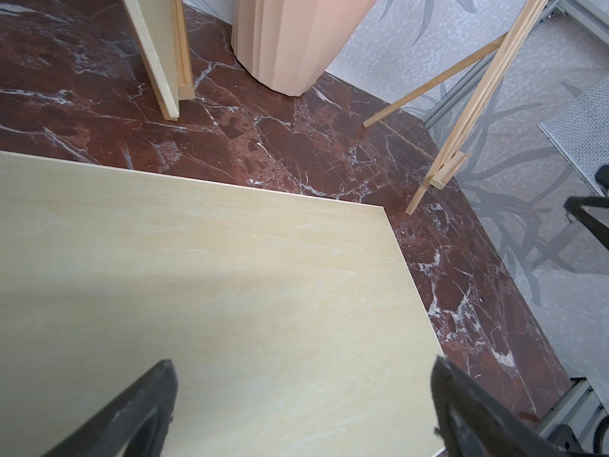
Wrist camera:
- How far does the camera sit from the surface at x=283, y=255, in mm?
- Around 287 mm.
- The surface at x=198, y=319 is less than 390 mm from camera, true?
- Yes.
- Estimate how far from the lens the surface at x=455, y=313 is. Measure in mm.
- Around 420 mm.
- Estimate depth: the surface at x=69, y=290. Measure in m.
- Around 0.176 m.
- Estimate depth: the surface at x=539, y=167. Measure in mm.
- Around 635 mm.
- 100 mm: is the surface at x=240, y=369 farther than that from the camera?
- Yes.
